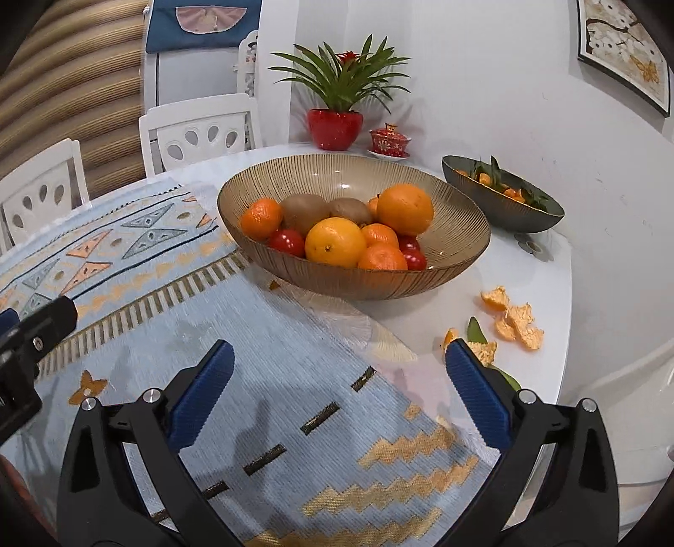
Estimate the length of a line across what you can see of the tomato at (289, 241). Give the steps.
Actual span: about 3.1 cm
Edges: (271, 236), (304, 246)
Span in the image = sqrt((304 - 271)^2 + (246 - 236)^2) = 34 px
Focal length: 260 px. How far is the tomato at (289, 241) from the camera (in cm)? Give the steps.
Distance from the camera = focal length * actual span / span in the image = 260 * 3.1 / 34 = 23.7 cm
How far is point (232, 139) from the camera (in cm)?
66.8
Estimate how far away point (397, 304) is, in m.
0.232
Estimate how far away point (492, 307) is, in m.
0.229
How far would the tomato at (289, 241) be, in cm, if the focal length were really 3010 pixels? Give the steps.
Distance from the camera = focal length * actual span / span in the image = 3010 * 3.1 / 34 = 274.4 cm
